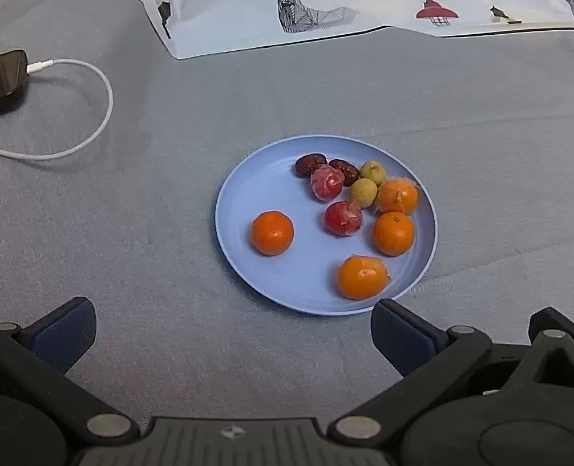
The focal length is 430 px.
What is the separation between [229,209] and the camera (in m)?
0.380

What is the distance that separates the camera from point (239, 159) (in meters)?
0.434

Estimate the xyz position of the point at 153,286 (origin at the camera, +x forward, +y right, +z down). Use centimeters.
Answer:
(30.6, -10.0, 4.1)

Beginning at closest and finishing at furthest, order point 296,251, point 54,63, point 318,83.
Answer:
point 54,63 < point 296,251 < point 318,83

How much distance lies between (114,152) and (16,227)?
0.131 m

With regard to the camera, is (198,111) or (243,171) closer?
(243,171)

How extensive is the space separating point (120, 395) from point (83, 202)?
142mm

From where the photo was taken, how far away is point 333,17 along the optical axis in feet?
1.966

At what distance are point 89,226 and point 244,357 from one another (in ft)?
0.497

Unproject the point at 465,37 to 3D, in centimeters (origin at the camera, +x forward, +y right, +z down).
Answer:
(58.9, 29.6, -30.5)

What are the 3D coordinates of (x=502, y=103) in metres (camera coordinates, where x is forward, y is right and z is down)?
(0.499, 0.294, -0.165)

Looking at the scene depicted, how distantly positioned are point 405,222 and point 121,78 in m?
0.310

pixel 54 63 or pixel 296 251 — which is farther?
pixel 296 251

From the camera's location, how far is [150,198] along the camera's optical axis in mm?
357

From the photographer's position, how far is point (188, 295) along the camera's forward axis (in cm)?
32.9

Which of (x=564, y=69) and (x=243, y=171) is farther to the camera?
(x=564, y=69)

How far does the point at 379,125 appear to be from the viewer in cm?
47.3

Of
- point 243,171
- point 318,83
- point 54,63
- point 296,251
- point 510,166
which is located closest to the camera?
point 54,63

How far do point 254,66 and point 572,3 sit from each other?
0.689 metres

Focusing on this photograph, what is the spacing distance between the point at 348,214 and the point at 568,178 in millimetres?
297

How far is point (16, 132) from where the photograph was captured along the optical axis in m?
0.258

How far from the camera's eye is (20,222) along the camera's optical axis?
238 millimetres

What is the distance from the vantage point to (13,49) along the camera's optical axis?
0.295m
